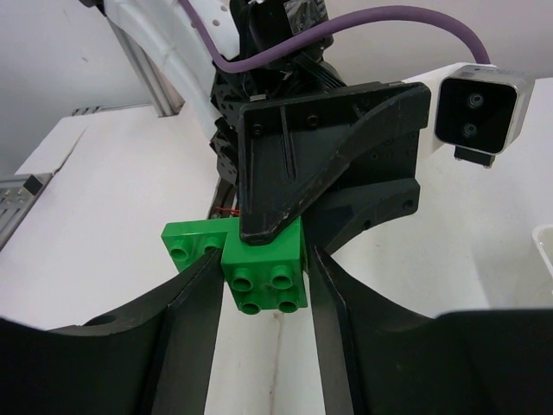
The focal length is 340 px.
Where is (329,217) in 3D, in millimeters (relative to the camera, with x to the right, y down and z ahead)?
(29, 4, 191)

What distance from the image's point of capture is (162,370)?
6.7 centimetres

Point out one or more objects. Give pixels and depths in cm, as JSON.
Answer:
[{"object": "square green brick", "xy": [266, 277], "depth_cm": 13.7}]

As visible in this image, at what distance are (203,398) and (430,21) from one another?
21.1cm

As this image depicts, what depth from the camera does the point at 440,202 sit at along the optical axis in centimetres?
44.7

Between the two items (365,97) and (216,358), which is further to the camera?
(216,358)

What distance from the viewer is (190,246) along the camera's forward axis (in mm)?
154

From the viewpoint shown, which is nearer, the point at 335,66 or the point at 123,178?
the point at 123,178

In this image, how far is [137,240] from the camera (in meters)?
0.513

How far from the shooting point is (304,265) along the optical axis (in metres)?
0.145

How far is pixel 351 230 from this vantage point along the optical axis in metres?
0.193

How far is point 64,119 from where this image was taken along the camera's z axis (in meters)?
0.834

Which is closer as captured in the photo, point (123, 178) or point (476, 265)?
point (476, 265)

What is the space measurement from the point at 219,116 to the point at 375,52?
40.0 centimetres

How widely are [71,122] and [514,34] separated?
943 mm

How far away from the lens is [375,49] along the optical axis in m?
0.633

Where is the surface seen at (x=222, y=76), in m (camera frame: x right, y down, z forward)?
(-0.051, -0.122, 0.312)
